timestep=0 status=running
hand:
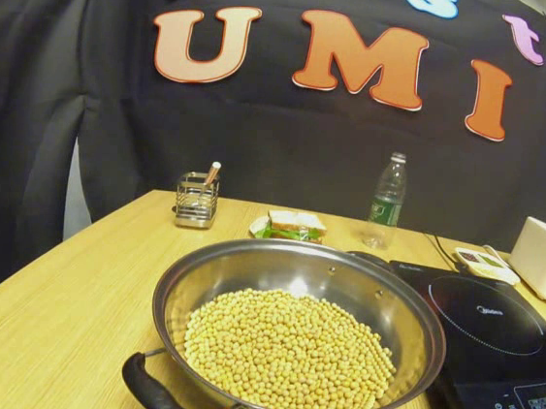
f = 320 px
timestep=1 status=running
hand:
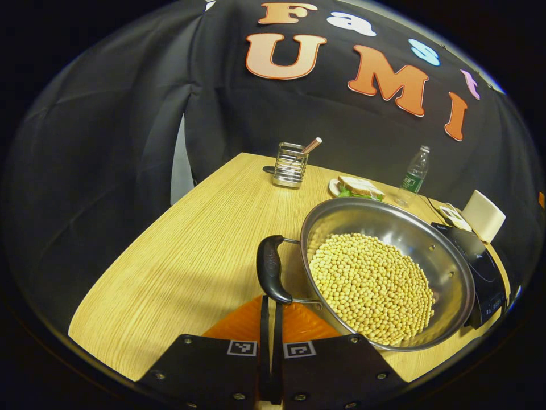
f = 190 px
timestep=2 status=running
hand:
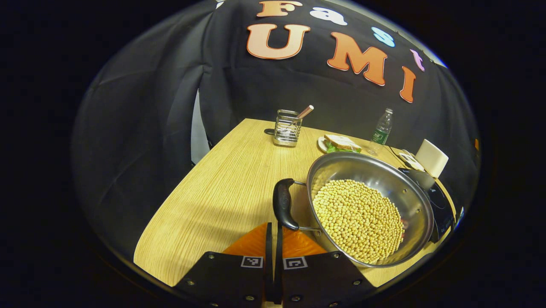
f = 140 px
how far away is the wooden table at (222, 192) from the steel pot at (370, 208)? The actual distance between the steel pot at (370, 208) and the wooden table at (222, 192) is close to 285 mm.
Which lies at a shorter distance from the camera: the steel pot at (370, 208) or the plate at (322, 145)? Of the plate at (322, 145) and the steel pot at (370, 208), the one nearer the lens is the steel pot.
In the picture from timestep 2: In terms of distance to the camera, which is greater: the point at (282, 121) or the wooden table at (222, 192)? Depth comparison of the point at (282, 121) and the wooden table at (222, 192): the farther is the point at (282, 121).
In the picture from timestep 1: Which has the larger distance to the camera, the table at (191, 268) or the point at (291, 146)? Comparing how far the table at (191, 268) and the point at (291, 146) are from the camera, the farther is the point at (291, 146).
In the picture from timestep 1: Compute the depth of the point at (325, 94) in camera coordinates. The photo places the point at (325, 94) at a depth of 576 mm.
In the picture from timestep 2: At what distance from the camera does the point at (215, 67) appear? The distance between the camera and the point at (215, 67) comes out to 550 mm.
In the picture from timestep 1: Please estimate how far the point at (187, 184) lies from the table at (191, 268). The 3D distance between the point at (187, 184) and the table at (191, 268) comes to 763 mm.
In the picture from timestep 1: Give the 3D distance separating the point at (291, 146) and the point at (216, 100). The point at (291, 146) and the point at (216, 100) sit about 550 mm from each other.
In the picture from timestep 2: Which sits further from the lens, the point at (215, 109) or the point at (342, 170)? Of the point at (342, 170) and the point at (215, 109), the camera is farther from the point at (215, 109).
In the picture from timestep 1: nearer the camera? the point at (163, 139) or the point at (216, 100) Weighing the point at (163, 139) against the point at (216, 100) for camera distance, the nearer is the point at (163, 139).
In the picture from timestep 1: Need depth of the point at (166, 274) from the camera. The depth of the point at (166, 274) is 170 mm.
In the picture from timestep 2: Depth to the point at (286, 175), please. The distance between the lens and the point at (286, 175) is 290 mm.
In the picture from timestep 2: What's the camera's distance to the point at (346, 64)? The distance from the camera to the point at (346, 64) is 470 mm.
